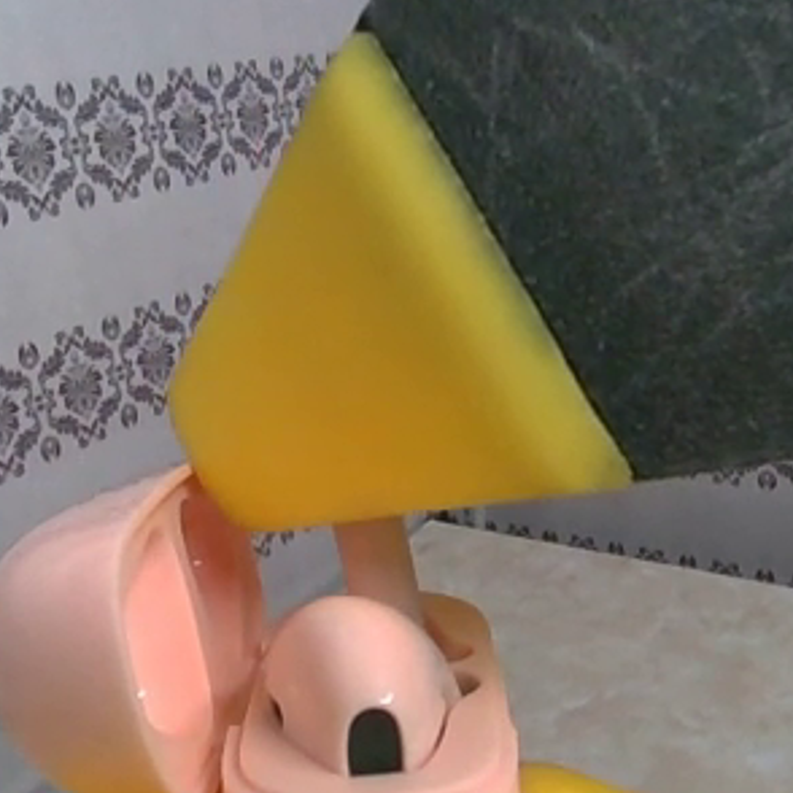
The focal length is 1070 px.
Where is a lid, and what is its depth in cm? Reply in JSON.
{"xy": [125, 613], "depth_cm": 6.9}
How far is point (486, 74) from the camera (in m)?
0.07
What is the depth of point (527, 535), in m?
0.90
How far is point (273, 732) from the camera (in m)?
0.07
